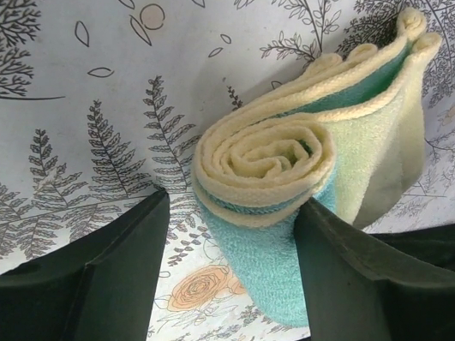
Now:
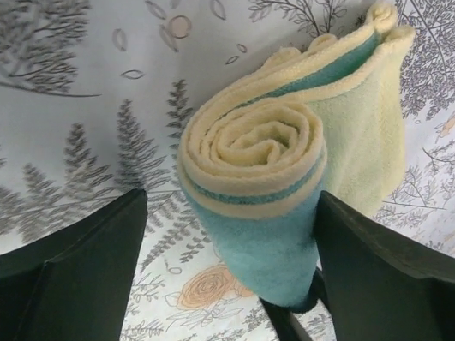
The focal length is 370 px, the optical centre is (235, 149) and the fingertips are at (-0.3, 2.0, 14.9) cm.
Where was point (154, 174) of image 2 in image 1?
[134, 178]
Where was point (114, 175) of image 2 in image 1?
[88, 182]
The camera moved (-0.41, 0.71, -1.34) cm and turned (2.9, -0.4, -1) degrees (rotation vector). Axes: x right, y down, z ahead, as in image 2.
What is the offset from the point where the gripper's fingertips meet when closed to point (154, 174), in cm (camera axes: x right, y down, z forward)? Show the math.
Match in image 1: (134, 178)
Lens distortion: small
With the camera's turn undone = (134, 178) rotated by (-2.9, 0.4, 1) degrees = (136, 195)
Shift in y = 195 - 174 = 21 px
Pixels from centre = 195 - 149 = 46 px
Depth = (focal length * move down - pixels from centre * move ahead) / shift = (370 * 0.71 - 46 * (-1.34)) / 21 = (262.7 - (-61.64)) / 21 = 324.34 / 21 = 15.4 cm
Right of the camera = (x - centre x) * depth / focal length = (154 - 235) * 15.4 / 370 = -3.4 cm
Down from the camera = (y - centre y) * depth / focal length = (174 - 149) * 15.4 / 370 = 1.0 cm
From the fingertips = (right, down, depth) - fingertips = (-3.4, 1.0, 15.4) - (-0.3, 2.0, 14.9) = (-3.1, -1.0, 0.5) cm
Would closing now pinch that exact spot? maybe
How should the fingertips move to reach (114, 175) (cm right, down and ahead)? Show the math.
Match in image 1: (88, 182)
Lens distortion: small
With the camera's turn undone = (88, 182) rotated by (-2.9, 0.4, 1) degrees = (89, 198)
Shift in x = 89 - 114 = -25 px
Pixels from centre = 89 - 235 = -146 px
Depth = (focal length * move right - pixels from centre * move ahead) / shift = (370 * (-0.41) - (-146) * (-1.34)) / (-25) = (-151.7 - 195.64) / (-25) = -347.34 / (-25) = 13.9 cm
Right of the camera = (x - centre x) * depth / focal length = (114 - 235) * 13.9 / 370 = -4.5 cm
Down from the camera = (y - centre y) * depth / focal length = (175 - 149) * 13.9 / 370 = 1.0 cm
From the fingertips = (right, down, depth) - fingertips = (-4.5, 1.0, 13.9) - (-0.3, 2.0, 14.9) = (-4.2, -1.0, -1.0) cm
Would closing now pinch that exact spot? maybe
